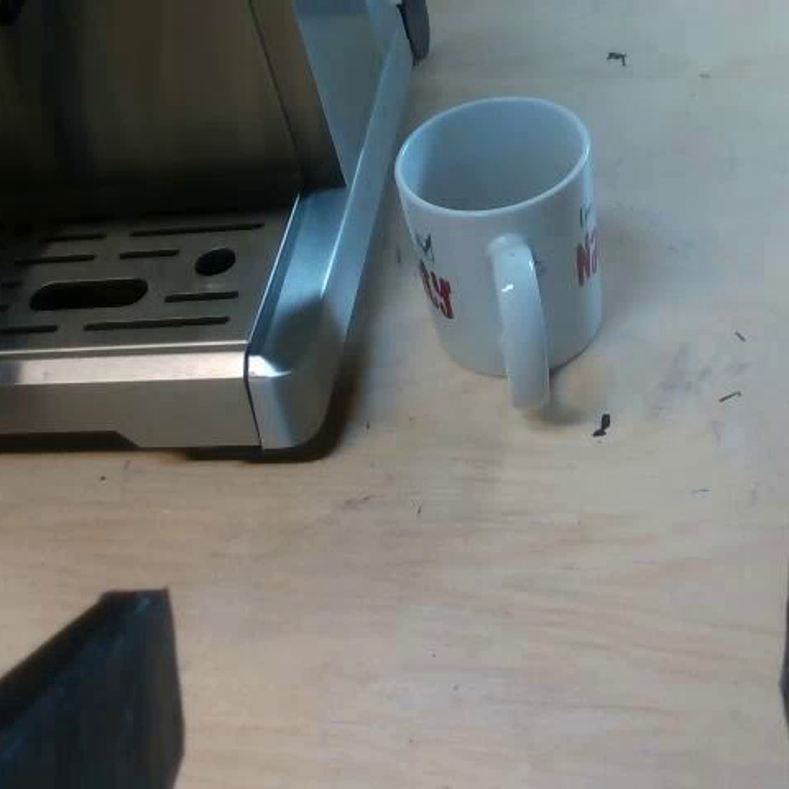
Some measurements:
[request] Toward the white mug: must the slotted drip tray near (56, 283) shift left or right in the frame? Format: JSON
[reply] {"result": "right"}
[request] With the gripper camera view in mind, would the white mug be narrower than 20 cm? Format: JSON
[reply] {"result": true}
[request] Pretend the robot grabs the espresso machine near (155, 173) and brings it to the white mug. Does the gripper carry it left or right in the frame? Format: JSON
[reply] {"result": "right"}
